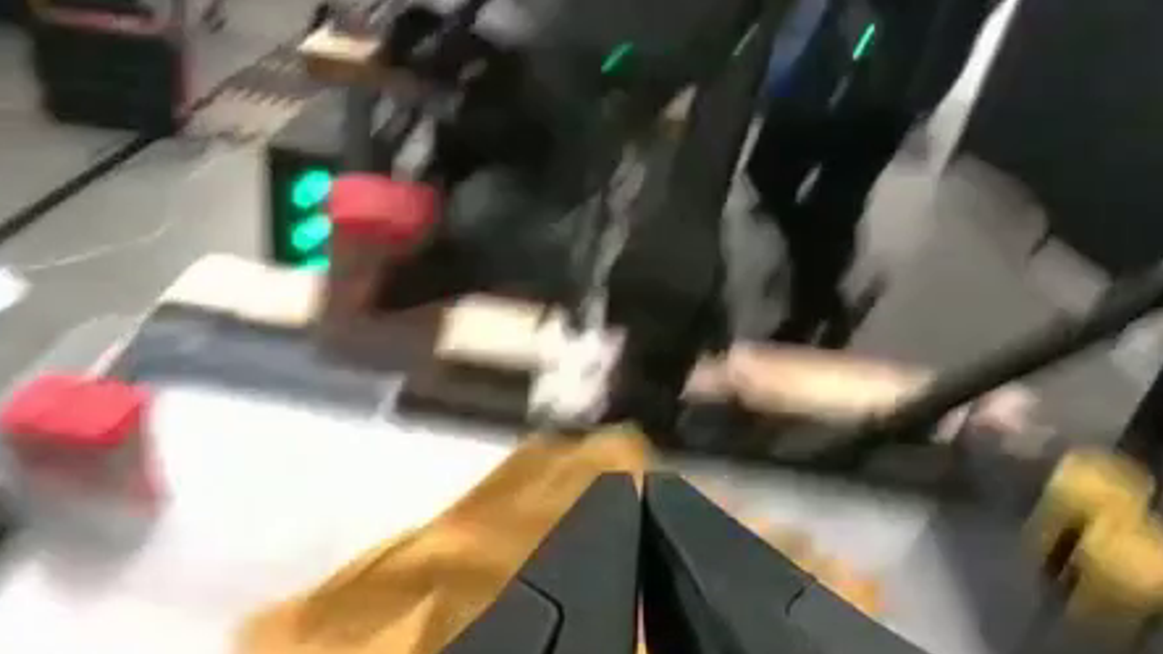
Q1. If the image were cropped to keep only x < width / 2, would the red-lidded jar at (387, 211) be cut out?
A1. No

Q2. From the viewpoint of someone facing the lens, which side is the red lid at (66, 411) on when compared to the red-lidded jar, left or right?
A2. Right

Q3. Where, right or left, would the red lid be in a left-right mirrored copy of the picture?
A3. Right

